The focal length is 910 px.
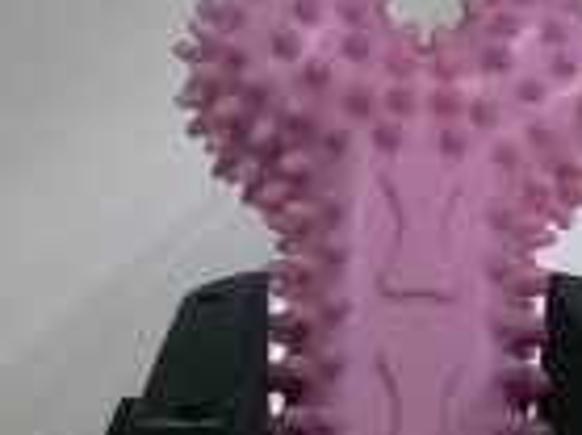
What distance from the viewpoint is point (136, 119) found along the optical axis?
0.794ft

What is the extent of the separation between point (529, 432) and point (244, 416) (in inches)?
1.02

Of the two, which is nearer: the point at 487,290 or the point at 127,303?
the point at 487,290

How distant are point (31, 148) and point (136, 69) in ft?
0.107

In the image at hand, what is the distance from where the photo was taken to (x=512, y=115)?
90 millimetres

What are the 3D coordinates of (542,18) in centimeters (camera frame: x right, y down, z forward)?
(2.5, -2.0, 9.3)

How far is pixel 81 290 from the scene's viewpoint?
0.269m

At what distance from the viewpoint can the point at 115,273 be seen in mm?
275

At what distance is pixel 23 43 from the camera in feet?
0.653

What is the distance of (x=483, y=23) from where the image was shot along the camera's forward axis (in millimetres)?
94

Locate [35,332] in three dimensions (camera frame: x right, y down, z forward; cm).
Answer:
(-7.4, 3.4, 26.4)

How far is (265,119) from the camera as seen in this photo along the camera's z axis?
93mm

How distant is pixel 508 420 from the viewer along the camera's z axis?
7.9cm

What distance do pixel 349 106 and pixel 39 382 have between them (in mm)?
201

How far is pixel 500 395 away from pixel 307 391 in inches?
0.69

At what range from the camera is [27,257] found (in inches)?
9.57

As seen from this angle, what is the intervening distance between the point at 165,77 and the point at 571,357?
0.172 meters

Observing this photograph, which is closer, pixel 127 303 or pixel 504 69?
pixel 504 69

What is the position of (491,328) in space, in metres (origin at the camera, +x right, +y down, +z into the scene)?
(0.019, 0.010, 0.083)

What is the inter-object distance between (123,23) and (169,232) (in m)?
0.081
